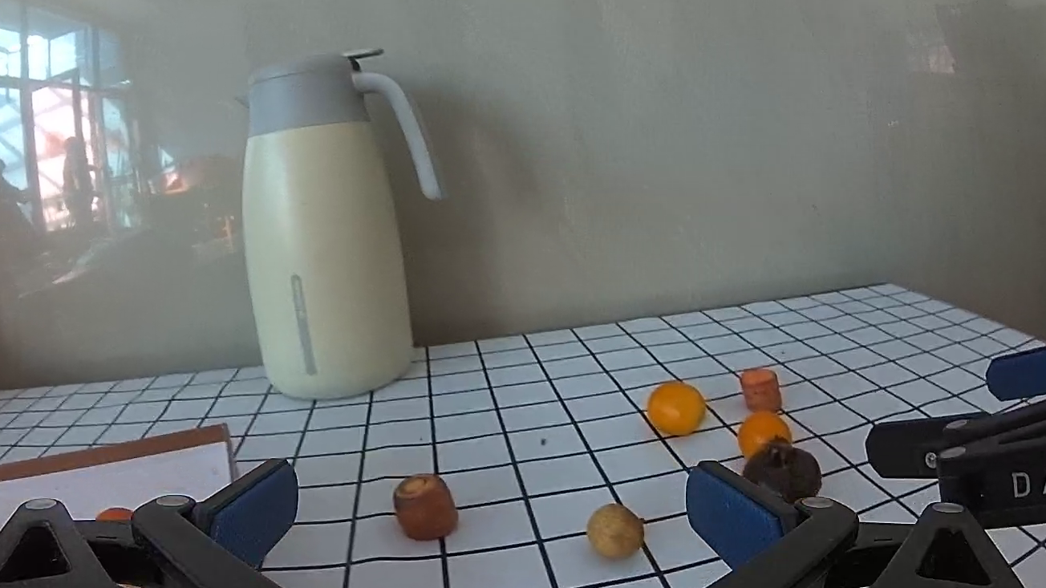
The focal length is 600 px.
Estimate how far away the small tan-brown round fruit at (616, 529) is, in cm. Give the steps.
True span ≈ 2.3 cm
Edges: (599, 554), (630, 511)
Span in pixels = √((630 - 599)² + (554 - 511)²) = 53 px
Distance = focal length · true span / span in pixels = 600 · 2.3 / 53 = 26.0 cm
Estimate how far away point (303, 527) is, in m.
0.302
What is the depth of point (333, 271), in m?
0.443
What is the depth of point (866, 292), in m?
0.603
